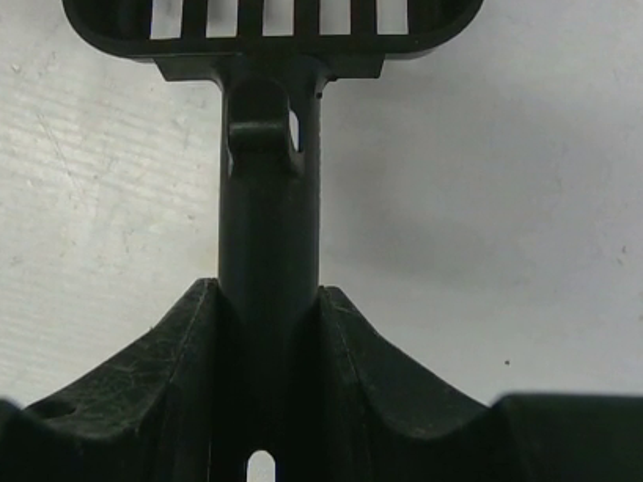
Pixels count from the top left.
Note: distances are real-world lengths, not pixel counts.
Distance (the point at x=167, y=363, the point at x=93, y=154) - 13.6 centimeters.
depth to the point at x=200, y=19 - 16.7 centimeters.
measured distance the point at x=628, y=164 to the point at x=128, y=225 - 17.5 centimeters.
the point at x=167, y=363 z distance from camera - 9.3 centimeters.
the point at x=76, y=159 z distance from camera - 20.7 centimeters.
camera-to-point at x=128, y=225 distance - 21.6 centimeters.
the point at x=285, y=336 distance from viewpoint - 12.5 centimeters.
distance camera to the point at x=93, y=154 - 20.7 centimeters.
